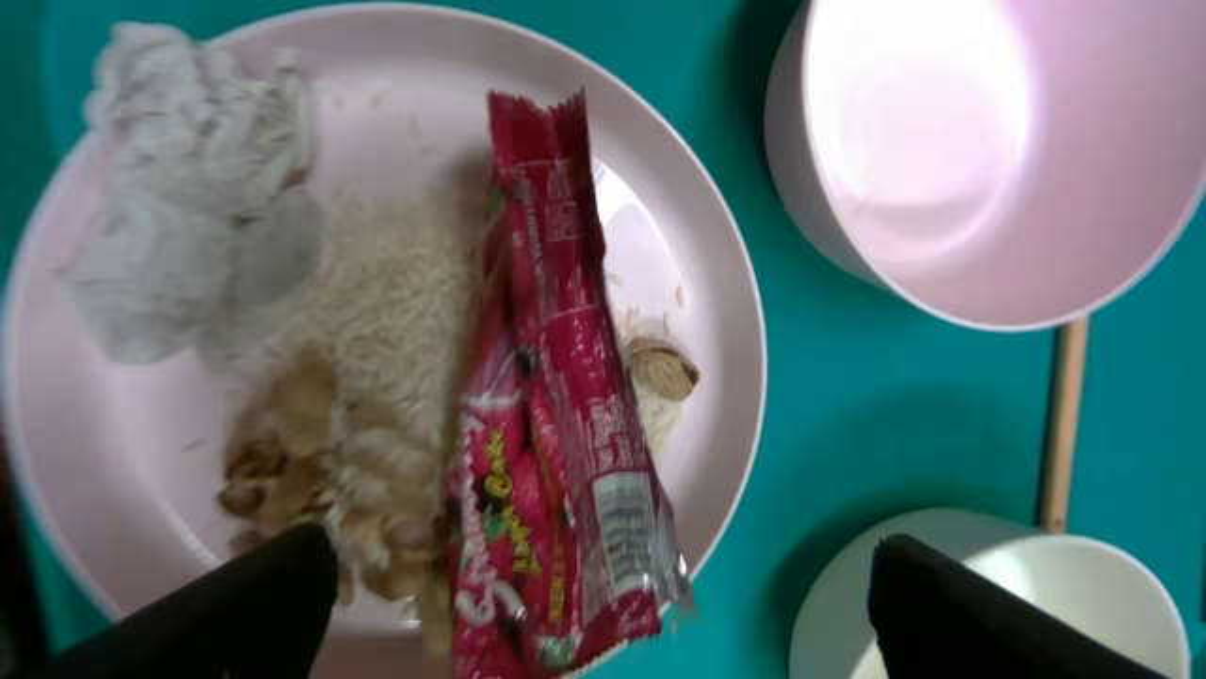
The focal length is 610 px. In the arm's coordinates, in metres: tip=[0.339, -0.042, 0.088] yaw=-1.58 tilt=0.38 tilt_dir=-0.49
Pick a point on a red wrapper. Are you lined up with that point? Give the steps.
Red wrapper: at (571, 568)
Where the gripper would land: (559, 453)
Error right in the picture ~ 0.003 m
Error up in the picture ~ -0.031 m
Picture right, in the arm's axes = (cos(yaw), sin(yaw)) = (cos(-1.58), sin(-1.58)) = (-0.009, -1.000)
Picture up, in the arm's axes = (-sin(yaw), cos(yaw)) = (1.000, -0.009)
Move = error right * picture right + error up * picture up = 0.003 * (-0.009, -1.000) + (-0.031) * (1.000, -0.009) = (-0.031, -0.003) m
Goal = tip + move = (0.339, -0.042) + (-0.031, -0.003) = (0.308, -0.045) m
Distance to move = sqrt((-0.031)**2 + (-0.003)**2) = 0.031 m
Lined up (within 0.02 m)? 0.031 >= 0.02, so no
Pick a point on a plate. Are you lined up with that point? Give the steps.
Plate: at (119, 427)
Where the gripper would land: (559, 453)
Error right in the picture ~ -0.111 m
Error up in the picture ~ 0.004 m
Picture right, in the arm's axes = (cos(yaw), sin(yaw)) = (cos(-1.58), sin(-1.58)) = (-0.009, -1.000)
Picture up, in the arm's axes = (-sin(yaw), cos(yaw)) = (1.000, -0.009)
Move = error right * picture right + error up * picture up = -0.111 * (-0.009, -1.000) + 0.004 * (1.000, -0.009) = (0.005, 0.111) m
Goal = tip + move = (0.339, -0.042) + (0.005, 0.111) = (0.344, 0.069) m
Distance to move = sqrt(0.005**2 + 0.111**2) = 0.111 m
Lined up (within 0.02 m)? 0.111 >= 0.02, so no
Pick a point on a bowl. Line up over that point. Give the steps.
Bowl: at (986, 131)
Where the gripper would land: (559, 453)
Error right in the picture ~ 0.140 m
Error up in the picture ~ 0.089 m
Picture right, in the arm's axes = (cos(yaw), sin(yaw)) = (cos(-1.58), sin(-1.58)) = (-0.009, -1.000)
Picture up, in the arm's axes = (-sin(yaw), cos(yaw)) = (1.000, -0.009)
Move = error right * picture right + error up * picture up = 0.140 * (-0.009, -1.000) + 0.089 * (1.000, -0.009) = (0.088, -0.141) m
Goal = tip + move = (0.339, -0.042) + (0.088, -0.141) = (0.427, -0.183) m
Distance to move = sqrt(0.088**2 + (-0.141)**2) = 0.166 m
Lined up before moving (within 0.02 m)? 0.166 >= 0.02, so no
